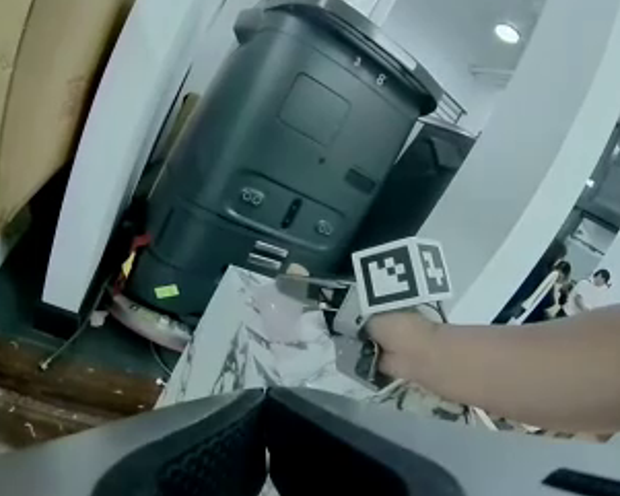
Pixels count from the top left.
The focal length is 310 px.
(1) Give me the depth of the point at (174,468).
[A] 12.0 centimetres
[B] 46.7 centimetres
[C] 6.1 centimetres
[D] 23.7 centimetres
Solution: C
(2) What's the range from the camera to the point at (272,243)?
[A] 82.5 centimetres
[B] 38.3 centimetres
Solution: A
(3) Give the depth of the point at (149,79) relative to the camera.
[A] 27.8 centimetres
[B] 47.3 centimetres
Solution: B
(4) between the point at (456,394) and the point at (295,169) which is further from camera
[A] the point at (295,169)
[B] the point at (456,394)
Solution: A
